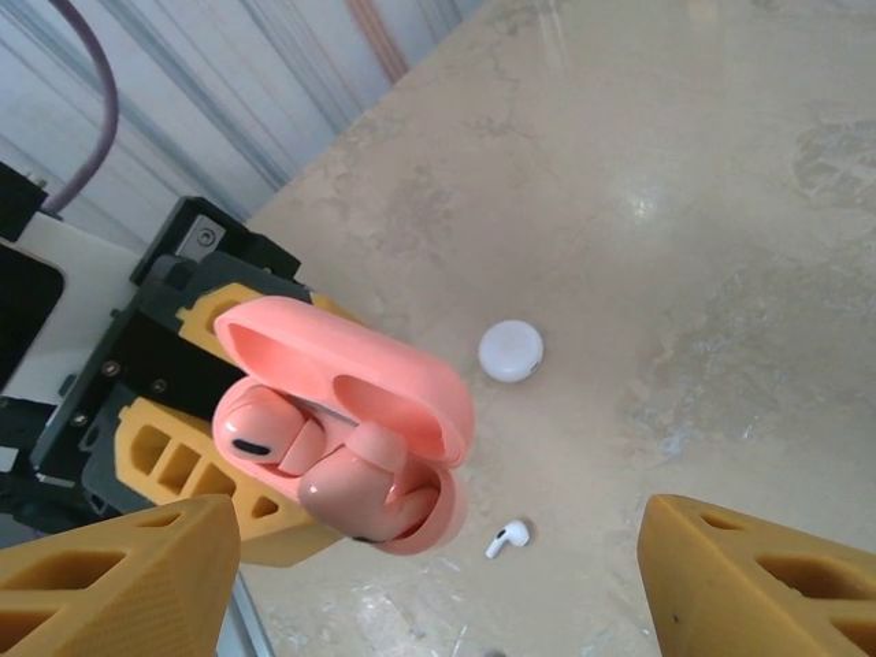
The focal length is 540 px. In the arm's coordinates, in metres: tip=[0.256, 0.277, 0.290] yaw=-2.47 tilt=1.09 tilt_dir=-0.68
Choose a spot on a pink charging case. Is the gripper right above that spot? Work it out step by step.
Pink charging case: at (359, 374)
Spot straight below the gripper: (624, 628)
Gap right in the picture ≈ -0.010 m
Gap up in the picture ≈ 0.023 m
Picture right, in the arm's axes = (cos(yaw), sin(yaw)) = (cos(-2.47), sin(-2.47)) = (-0.783, -0.622)
Picture up, in the arm's axes = (-sin(yaw), cos(yaw)) = (0.622, -0.783)
Move = gap right × picture right + gap up × picture up = -0.010 × (-0.783, -0.622) + 0.023 × (0.622, -0.783) = (0.022, -0.012) m
Goal = tip + move = (0.256, 0.277) + (0.022, -0.012) = (0.278, 0.265) m
Distance to move = √(0.022² + (-0.012)²) = 0.025 m
Lined up (within 0.02 m)? 0.025 ≥ 0.02, so no
